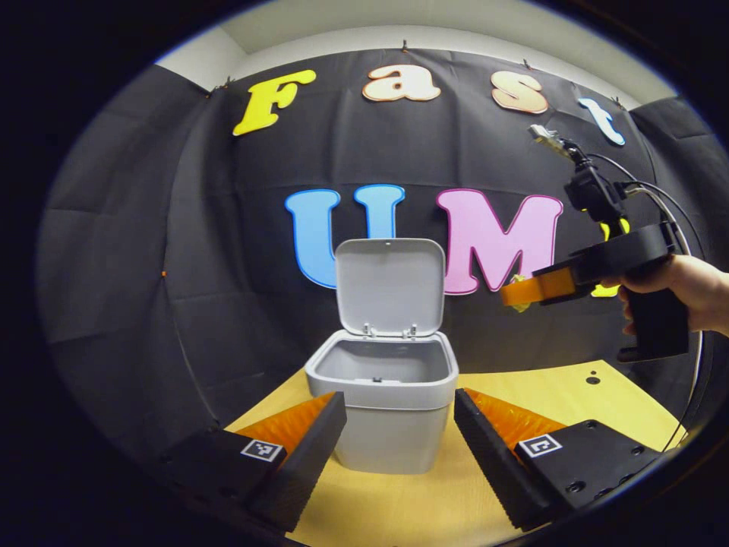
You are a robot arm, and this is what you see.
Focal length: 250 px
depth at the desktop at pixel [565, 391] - 0.463 m
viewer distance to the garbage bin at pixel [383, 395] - 0.258 m
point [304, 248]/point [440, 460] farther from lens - point [304, 248]
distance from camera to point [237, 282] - 0.759 m
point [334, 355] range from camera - 0.418 m
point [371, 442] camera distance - 0.282 m
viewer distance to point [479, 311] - 0.626 m
